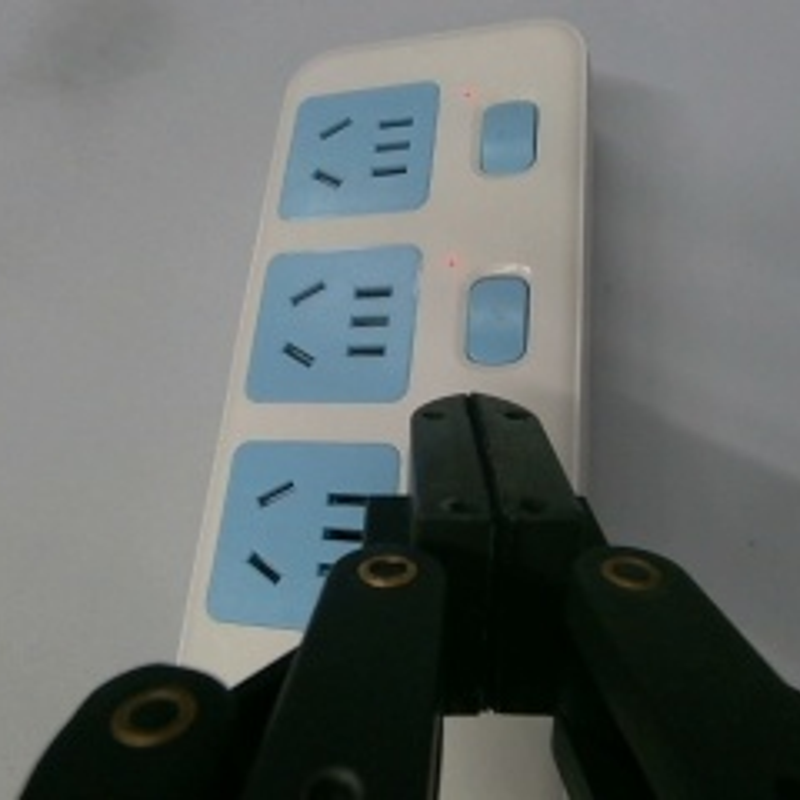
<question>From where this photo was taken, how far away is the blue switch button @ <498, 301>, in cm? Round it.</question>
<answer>14 cm</answer>
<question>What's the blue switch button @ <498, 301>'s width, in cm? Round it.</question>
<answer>1 cm</answer>
